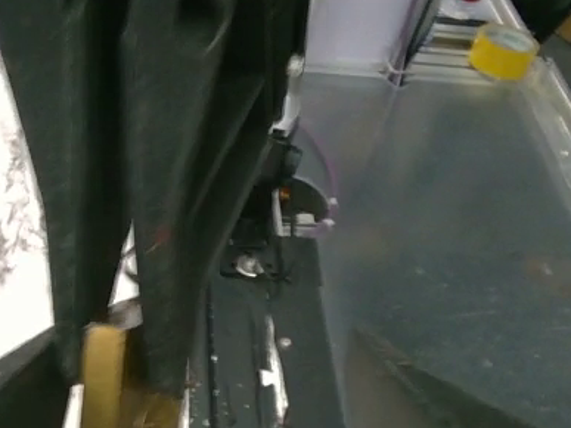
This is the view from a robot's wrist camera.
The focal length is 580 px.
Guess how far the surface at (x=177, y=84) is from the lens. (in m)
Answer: 0.103 m, roughly.
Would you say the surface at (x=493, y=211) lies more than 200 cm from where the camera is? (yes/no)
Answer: No.
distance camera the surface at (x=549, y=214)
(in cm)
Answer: It's about 79.4 cm away.
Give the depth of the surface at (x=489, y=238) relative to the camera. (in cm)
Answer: 74.3 cm from the camera.
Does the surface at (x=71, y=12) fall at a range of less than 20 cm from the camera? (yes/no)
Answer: Yes.
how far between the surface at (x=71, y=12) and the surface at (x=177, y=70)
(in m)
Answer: Roughly 0.020 m.
